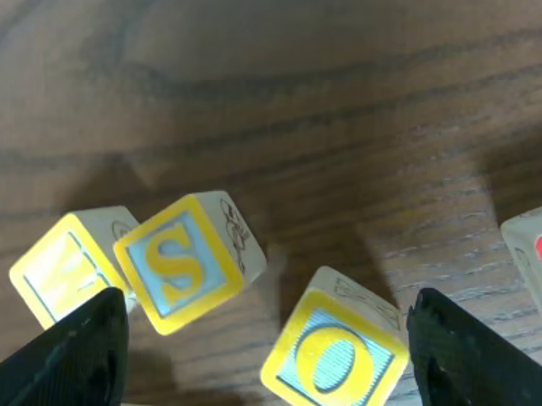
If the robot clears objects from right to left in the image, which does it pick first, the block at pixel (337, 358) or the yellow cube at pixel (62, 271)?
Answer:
the block
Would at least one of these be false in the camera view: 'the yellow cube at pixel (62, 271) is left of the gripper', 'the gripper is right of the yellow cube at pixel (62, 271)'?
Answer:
no
